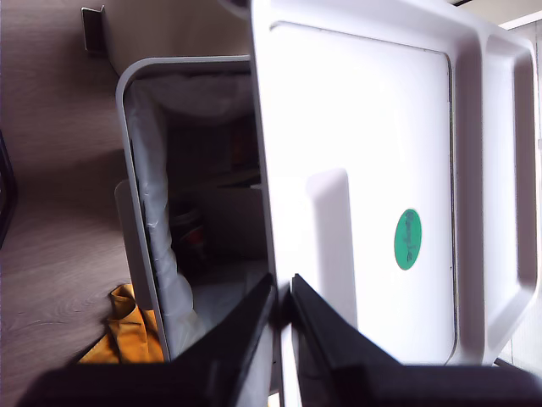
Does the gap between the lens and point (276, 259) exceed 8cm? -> Yes.
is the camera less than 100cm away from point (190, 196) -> Yes.
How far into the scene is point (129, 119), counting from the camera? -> Depth: 24.8cm.
